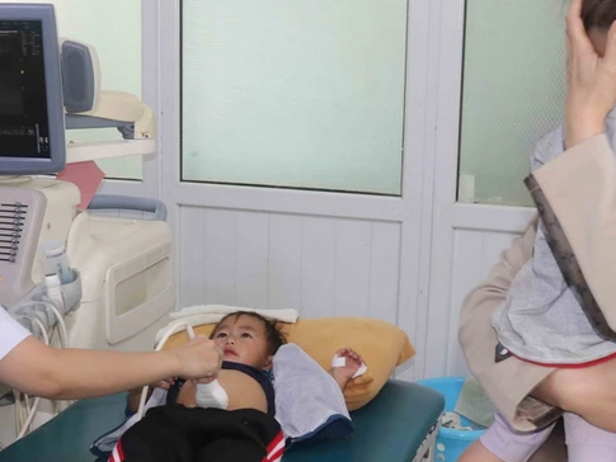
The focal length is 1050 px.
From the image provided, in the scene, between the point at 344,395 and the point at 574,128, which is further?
the point at 344,395

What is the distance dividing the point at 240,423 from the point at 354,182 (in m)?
1.71

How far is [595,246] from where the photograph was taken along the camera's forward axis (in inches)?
42.8

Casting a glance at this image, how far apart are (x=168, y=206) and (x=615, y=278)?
2653mm

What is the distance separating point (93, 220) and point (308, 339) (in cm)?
61

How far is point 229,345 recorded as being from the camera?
2334mm

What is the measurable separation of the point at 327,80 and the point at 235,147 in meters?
0.39

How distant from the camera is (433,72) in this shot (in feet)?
10.7

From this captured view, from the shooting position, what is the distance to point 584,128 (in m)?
1.14

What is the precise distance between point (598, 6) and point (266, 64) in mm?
2308

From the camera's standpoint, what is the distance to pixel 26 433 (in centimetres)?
218

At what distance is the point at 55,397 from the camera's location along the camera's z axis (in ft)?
5.68

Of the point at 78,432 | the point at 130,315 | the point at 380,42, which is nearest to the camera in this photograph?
the point at 78,432

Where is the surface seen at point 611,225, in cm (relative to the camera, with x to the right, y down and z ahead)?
(30, 0, 108)

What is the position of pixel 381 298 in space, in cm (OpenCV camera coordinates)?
(24, 22, 341)

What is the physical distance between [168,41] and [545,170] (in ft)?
8.39

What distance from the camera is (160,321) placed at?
262 centimetres

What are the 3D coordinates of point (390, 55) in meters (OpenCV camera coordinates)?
(0.25, -0.55, 3.35)

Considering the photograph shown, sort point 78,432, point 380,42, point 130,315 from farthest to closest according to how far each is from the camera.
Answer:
point 380,42 > point 130,315 > point 78,432

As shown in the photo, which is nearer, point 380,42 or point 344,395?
point 344,395

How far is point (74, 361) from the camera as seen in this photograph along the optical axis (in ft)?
5.58

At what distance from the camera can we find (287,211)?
347cm

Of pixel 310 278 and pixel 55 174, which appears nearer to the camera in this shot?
pixel 55 174
